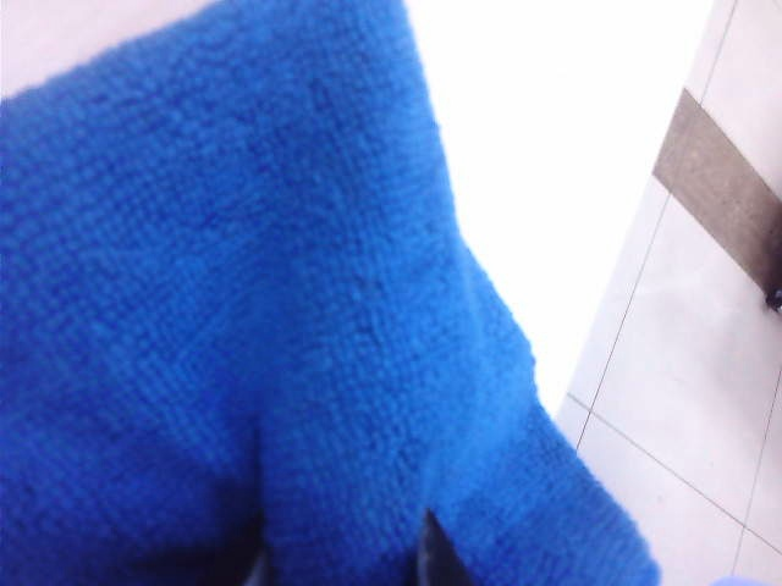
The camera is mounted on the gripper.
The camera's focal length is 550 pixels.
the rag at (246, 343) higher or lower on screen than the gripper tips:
higher
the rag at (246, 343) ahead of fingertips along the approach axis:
0.9 centimetres
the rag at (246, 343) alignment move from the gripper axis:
1.6 centimetres to the left, 2.9 centimetres up
